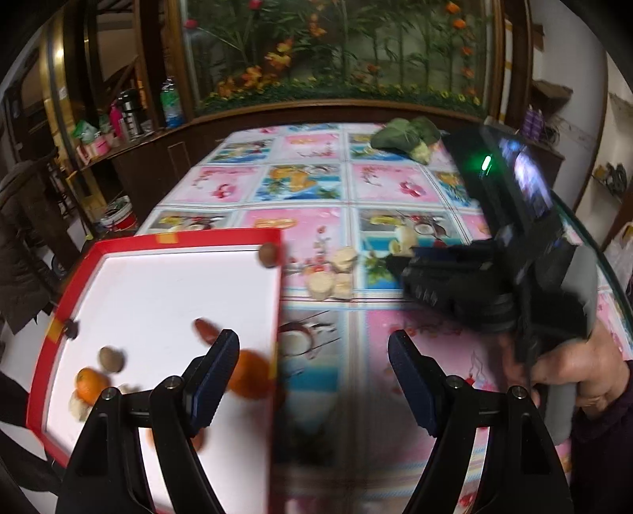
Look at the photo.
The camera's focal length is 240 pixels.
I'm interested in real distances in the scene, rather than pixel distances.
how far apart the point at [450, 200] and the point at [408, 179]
About 7.9 cm.

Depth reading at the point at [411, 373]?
The depth is 8.2 cm.

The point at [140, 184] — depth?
Roughly 121.6 cm.

